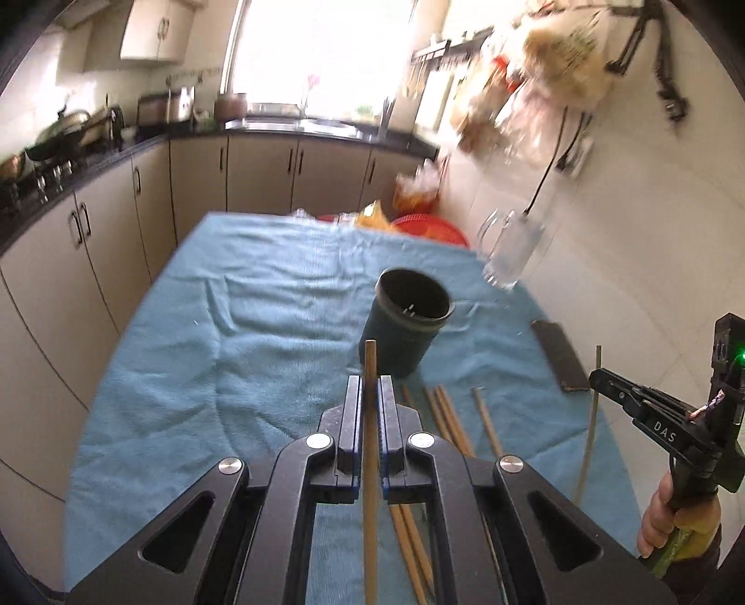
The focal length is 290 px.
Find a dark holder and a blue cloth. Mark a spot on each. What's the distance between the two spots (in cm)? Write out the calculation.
Dark holder: pixel (415, 320), depth ~ 26.0 cm
Blue cloth: pixel (231, 360), depth ~ 28.5 cm
Difference across the image ~ 19.8 cm
Depth difference = 28.5 - 26.0 = 2.5 cm
Straight-line distance = sqrt(difference across the image**2 + depth difference**2) = sqrt(19.8**2 + 2.5**2) = 20.0 cm
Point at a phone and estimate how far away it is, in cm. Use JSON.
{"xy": [562, 358], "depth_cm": 41.5}
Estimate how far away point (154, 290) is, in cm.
32.3
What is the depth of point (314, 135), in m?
1.194
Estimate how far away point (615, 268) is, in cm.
43.7
